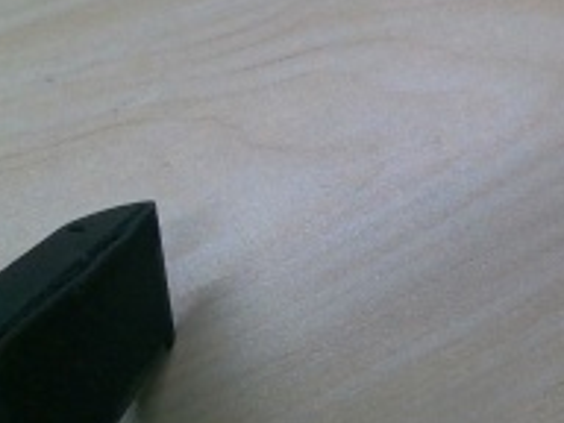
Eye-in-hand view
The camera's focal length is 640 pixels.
1. What is the depth value of the point at 368,89? Answer in a sentence.
The point at 368,89 sits about 4.6 inches away.
2. Between the point at 445,362 and the point at 51,148, what's closest to the camera? Answer in a sentence.
Pretty sure it's the point at 445,362.
3. Tell me the distance from the camera to the point at 189,174. Answer in a sentence.
The point at 189,174 sits about 4.5 inches away.
4. Tell me if the point at 92,356 is farther away than the point at 348,336. True or false?
false
5. Let me know the depth of the point at 180,98. Answer in a sentence.
It's 4.8 inches away.
6. Now find how far the point at 51,148 is from the point at 180,98. Tell me briefly.
roughly 0.9 inches
